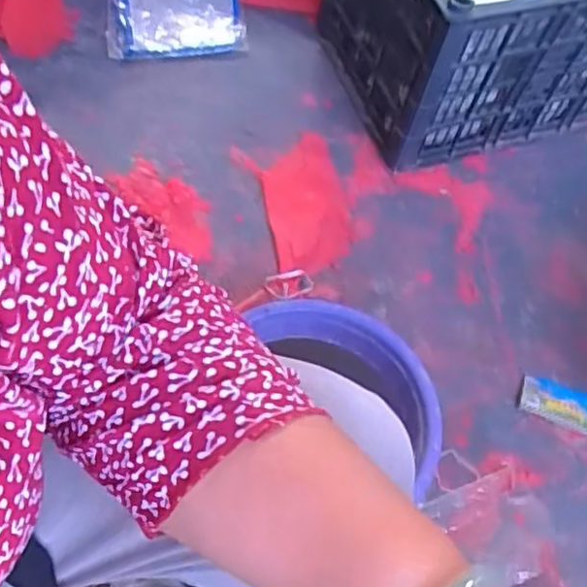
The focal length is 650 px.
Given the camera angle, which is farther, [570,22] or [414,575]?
[570,22]

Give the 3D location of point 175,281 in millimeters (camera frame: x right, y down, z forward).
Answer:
(-58, -4, 311)

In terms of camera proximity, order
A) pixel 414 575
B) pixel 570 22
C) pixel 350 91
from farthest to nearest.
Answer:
pixel 350 91, pixel 570 22, pixel 414 575

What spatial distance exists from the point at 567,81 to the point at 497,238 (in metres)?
0.25

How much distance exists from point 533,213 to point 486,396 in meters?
0.34

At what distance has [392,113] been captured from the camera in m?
1.04

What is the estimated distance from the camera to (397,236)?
1.01 meters

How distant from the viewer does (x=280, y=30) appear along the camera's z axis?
1.22 m

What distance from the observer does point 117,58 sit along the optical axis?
1.18 metres

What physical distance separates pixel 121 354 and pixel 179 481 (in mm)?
61

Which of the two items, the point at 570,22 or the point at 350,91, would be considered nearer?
the point at 570,22

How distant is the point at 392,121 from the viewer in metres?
1.04

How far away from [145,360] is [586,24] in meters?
0.88

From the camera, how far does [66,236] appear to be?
24.3 centimetres

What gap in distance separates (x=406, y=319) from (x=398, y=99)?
1.090ft

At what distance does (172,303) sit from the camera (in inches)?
11.84

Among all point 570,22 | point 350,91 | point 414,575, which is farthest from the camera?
point 350,91

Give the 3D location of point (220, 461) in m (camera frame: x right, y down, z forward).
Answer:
(-0.031, 0.070, 0.263)

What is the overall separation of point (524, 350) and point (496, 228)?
0.21 meters

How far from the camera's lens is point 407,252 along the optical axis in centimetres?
99.3

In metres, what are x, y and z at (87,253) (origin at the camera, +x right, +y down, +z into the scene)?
(-0.082, -0.015, 0.255)

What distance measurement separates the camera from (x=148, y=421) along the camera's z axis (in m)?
0.28
